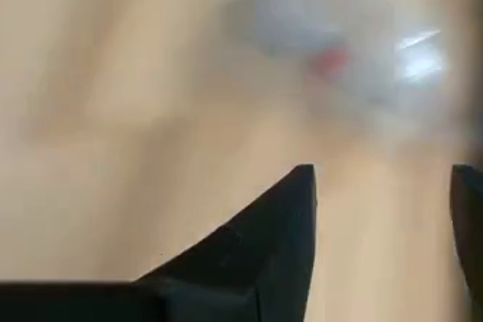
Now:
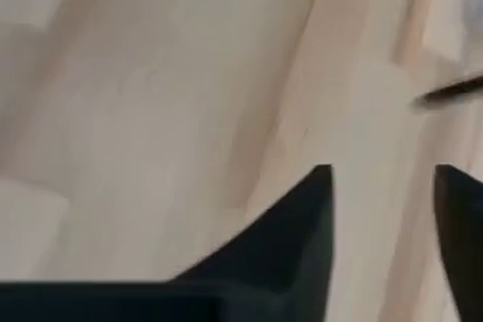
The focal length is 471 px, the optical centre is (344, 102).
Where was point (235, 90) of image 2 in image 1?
out of view
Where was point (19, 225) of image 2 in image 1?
out of view
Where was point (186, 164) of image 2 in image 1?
out of view
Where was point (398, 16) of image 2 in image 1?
[67, 55]
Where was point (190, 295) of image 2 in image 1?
on the gripper
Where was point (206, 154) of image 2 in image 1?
out of view
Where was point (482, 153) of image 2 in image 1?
hidden
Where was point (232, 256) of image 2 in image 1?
on the gripper
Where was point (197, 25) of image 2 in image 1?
out of view
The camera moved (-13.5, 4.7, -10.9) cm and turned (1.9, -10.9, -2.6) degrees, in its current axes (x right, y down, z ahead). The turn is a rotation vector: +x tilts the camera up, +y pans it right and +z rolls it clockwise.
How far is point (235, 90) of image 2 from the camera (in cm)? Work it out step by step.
Match in image 1: out of view, so can't triangulate
Estimated depth ≈ 30.0 cm
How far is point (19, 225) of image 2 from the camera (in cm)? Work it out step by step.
Match in image 1: out of view, so can't triangulate
Estimated depth ≈ 23.7 cm
